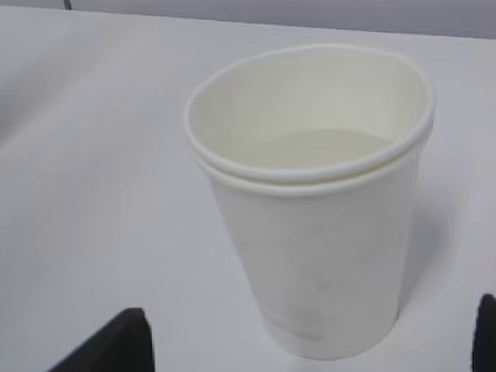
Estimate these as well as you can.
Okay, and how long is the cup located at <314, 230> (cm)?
10.2 cm.
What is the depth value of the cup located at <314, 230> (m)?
0.164 m.
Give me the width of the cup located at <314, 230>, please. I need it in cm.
6.1 cm.
